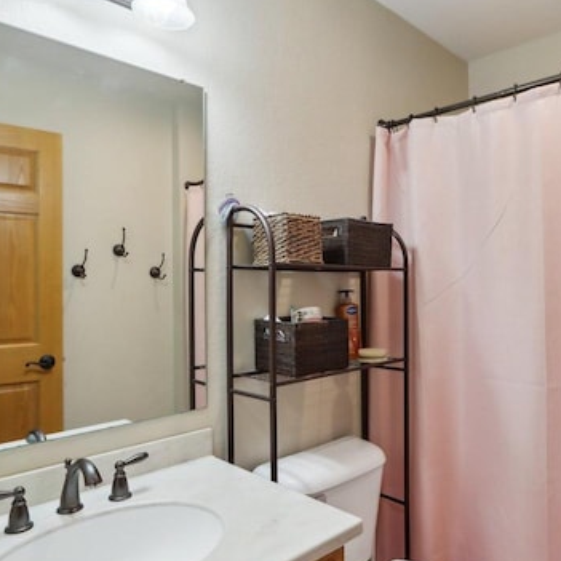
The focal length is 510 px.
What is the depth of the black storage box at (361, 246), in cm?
161.6
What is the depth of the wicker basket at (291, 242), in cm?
142.7
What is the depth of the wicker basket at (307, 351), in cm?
147.0
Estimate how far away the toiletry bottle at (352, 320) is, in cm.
176.1
